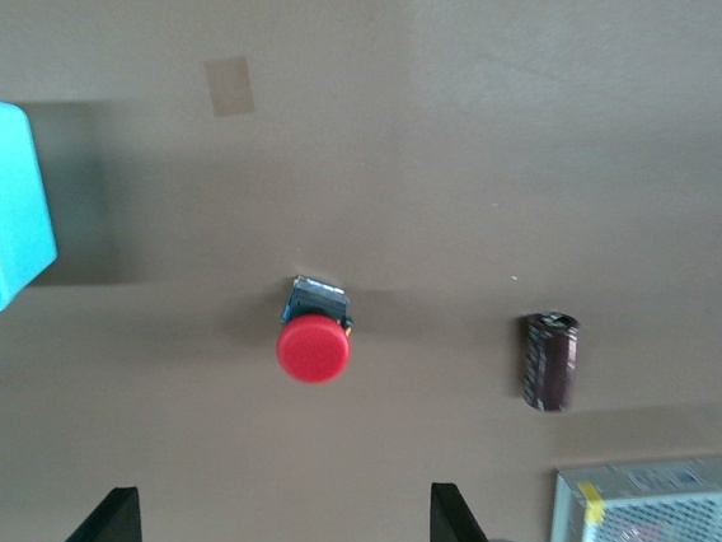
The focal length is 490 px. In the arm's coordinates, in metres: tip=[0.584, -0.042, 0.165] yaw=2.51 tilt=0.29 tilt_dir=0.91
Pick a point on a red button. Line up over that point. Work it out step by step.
Red button: pixel (315, 346)
Going straight down, the gripper lands at: (300, 359)
Offset right in the picture ~ 0.007 m
Offset up in the picture ~ 0.007 m
Picture right, in the arm's axes = (cos(yaw), sin(yaw)) = (cos(2.51), sin(2.51)) = (-0.807, 0.590)
Picture up, in the arm's axes = (-sin(yaw), cos(yaw)) = (-0.590, -0.807)
Move = offset right * picture right + offset up * picture up = 0.007 * (-0.807, 0.590) + 0.007 * (-0.590, -0.807) = (-0.010, -0.002) m
Goal = tip + move = (0.584, -0.042) + (-0.010, -0.002) = (0.574, -0.044) m
Distance to move = sqrt((-0.010)**2 + (-0.002)**2) = 0.010 m
Lined up before the move (within 0.02 m)? 0.010 < 0.02, so yes
